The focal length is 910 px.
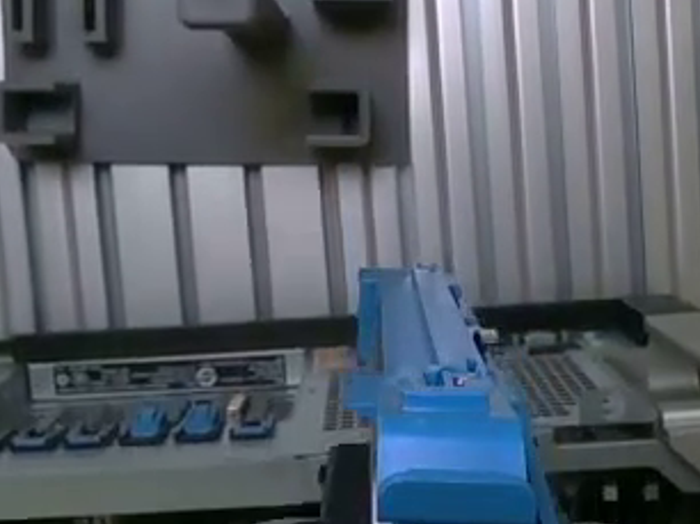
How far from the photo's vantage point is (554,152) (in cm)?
46.6

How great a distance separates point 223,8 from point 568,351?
22.6cm

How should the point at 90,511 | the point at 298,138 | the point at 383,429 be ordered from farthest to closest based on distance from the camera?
the point at 298,138 > the point at 90,511 > the point at 383,429

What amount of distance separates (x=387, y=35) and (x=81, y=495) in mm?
264

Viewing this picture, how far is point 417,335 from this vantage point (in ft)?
0.566

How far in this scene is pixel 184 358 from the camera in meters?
0.462

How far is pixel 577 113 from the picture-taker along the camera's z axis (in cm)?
46.2

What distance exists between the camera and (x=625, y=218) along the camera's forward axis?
46.8cm

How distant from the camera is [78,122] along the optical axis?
45.6cm

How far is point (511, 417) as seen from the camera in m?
0.124

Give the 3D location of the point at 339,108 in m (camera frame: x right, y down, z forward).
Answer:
(-0.005, -0.075, 0.438)

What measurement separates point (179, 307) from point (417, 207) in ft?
0.440

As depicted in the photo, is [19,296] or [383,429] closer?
[383,429]

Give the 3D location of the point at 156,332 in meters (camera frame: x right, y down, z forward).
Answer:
(-0.097, 0.035, 0.461)

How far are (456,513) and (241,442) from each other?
8.86 inches

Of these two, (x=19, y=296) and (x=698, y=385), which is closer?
(x=698, y=385)

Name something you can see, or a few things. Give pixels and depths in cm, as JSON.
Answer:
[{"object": "disk", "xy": [426, 371], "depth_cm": 14.6}]

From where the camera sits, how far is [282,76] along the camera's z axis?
45.7 cm
